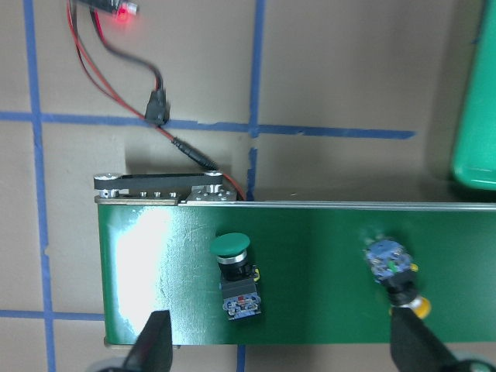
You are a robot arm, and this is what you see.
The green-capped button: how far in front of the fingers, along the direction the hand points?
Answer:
18.8 cm
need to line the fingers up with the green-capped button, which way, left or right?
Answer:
left
